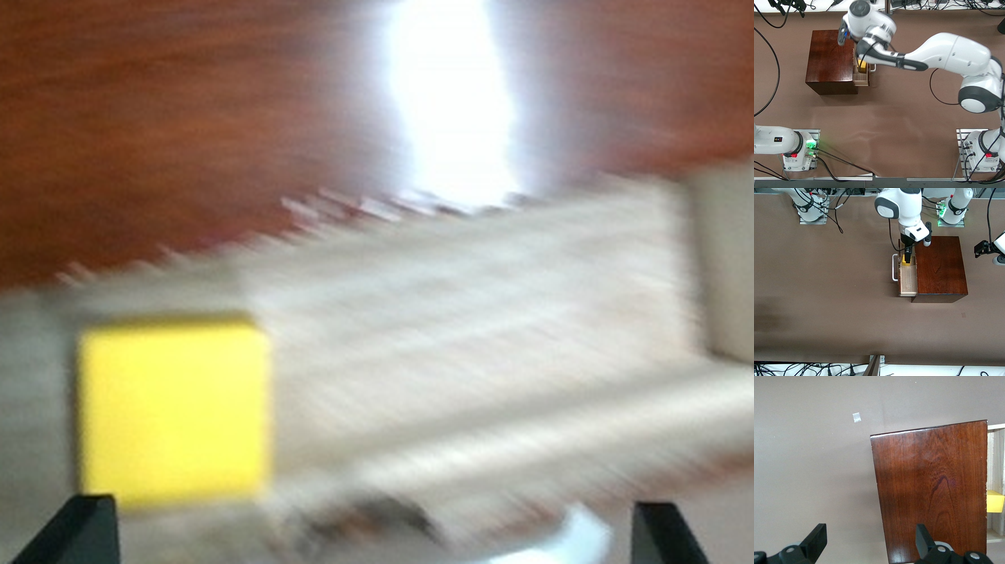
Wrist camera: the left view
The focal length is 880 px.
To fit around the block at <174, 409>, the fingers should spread 5.6 cm.
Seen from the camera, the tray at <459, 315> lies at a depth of 31.6 cm.
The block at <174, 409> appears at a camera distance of 26.4 cm.
